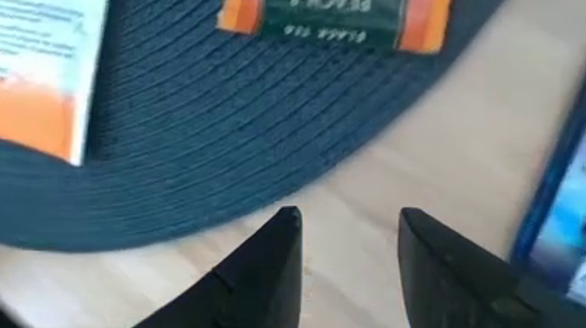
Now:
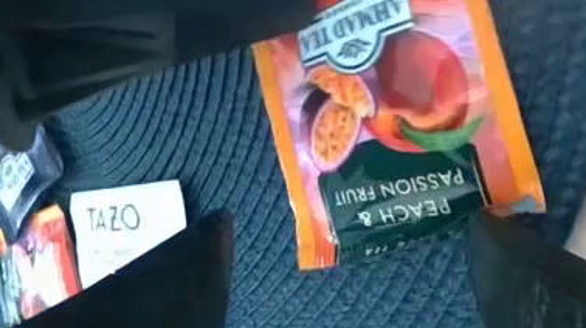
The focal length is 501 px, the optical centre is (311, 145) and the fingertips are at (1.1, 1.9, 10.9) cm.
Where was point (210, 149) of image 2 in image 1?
out of view
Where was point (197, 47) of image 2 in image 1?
out of view
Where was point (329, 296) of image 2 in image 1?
[241, 63]
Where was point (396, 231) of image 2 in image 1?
[317, 16]
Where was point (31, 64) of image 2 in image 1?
out of view
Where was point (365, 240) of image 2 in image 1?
[288, 18]
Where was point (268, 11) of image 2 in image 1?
out of view
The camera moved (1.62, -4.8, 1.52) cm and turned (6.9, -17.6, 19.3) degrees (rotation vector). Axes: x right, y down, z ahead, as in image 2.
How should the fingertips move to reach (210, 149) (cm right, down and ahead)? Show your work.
In image 1: out of view, so can't triangulate
Depth ~ 15.8 cm
Right of the camera = (x - centre x) * depth / focal length = (210 - 311) * 15.8 / 501 = -3.2 cm
Down from the camera = (y - centre y) * depth / focal length = (149 - 145) * 15.8 / 501 = 0.1 cm
Offset = (right, down, depth) - fingertips = (-3.2, 0.1, 15.8) - (1.1, 1.9, 10.9) = (-4.3, -1.8, 4.9) cm
Between the fingers? no
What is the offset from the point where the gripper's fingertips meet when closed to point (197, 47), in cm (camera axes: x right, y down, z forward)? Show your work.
In image 1: out of view, so can't triangulate
Depth ~ 12.8 cm
Right of the camera = (x - centre x) * depth / focal length = (197 - 311) * 12.8 / 501 = -2.9 cm
Down from the camera = (y - centre y) * depth / focal length = (47 - 145) * 12.8 / 501 = -2.5 cm
Offset = (right, down, depth) - fingertips = (-2.9, -2.5, 12.8) - (1.1, 1.9, 10.9) = (-4.0, -4.4, 1.9) cm
Between the fingers? no
